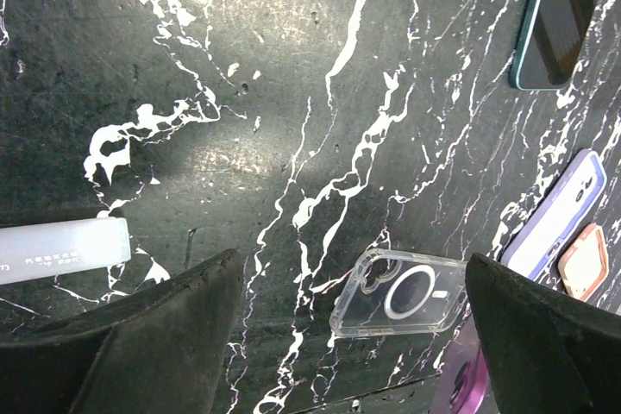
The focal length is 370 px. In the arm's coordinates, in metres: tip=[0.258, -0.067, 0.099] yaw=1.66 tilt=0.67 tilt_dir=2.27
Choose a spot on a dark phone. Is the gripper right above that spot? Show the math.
Dark phone: pixel (557, 19)
Going straight down, the gripper lands at: (274, 180)
Offset right in the picture ~ 0.225 m
Offset up in the picture ~ 0.078 m
Picture right, in the arm's axes = (cos(yaw), sin(yaw)) = (cos(1.66), sin(1.66)) = (-0.089, 0.996)
Picture up, in the arm's axes = (-sin(yaw), cos(yaw)) = (-0.996, -0.089)
Move = offset right * picture right + offset up * picture up = 0.225 * (-0.089, 0.996) + 0.078 * (-0.996, -0.089) = (-0.098, 0.217) m
New position = tip + move = (0.258, -0.067) + (-0.098, 0.217) = (0.160, 0.150) m
Length of the move = sqrt((-0.098)**2 + 0.217**2) = 0.238 m
Lined up (within 0.02 m)? 0.238 >= 0.02, so no
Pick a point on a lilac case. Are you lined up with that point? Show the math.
Lilac case: pixel (534, 247)
Going straight down, the gripper lands at: (274, 180)
Offset right in the picture ~ 0.272 m
Offset up in the picture ~ -0.142 m
Picture right, in the arm's axes = (cos(yaw), sin(yaw)) = (cos(1.66), sin(1.66)) = (-0.089, 0.996)
Picture up, in the arm's axes = (-sin(yaw), cos(yaw)) = (-0.996, -0.089)
Move = offset right * picture right + offset up * picture up = 0.272 * (-0.089, 0.996) + (-0.142) * (-0.996, -0.089) = (0.117, 0.284) m
New position = tip + move = (0.258, -0.067) + (0.117, 0.284) = (0.375, 0.217) m
Length of the move = sqrt(0.117**2 + 0.284**2) = 0.307 m
Lined up (within 0.02 m)? 0.307 >= 0.02, so no
